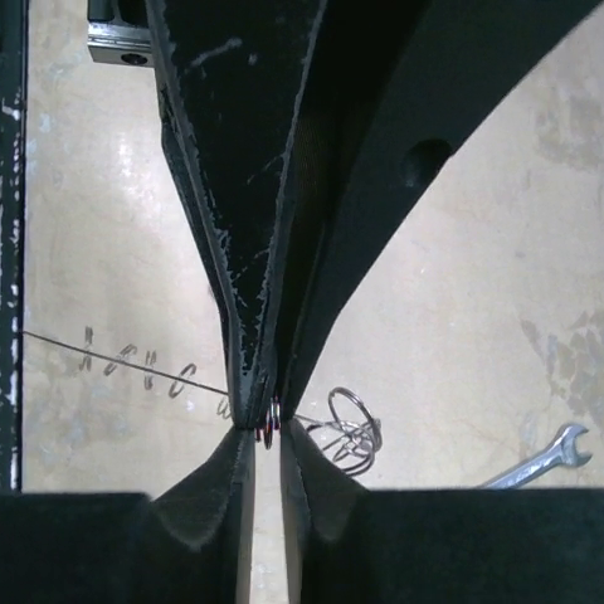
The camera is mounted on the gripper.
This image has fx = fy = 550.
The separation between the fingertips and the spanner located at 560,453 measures thirty-seven centimetres.
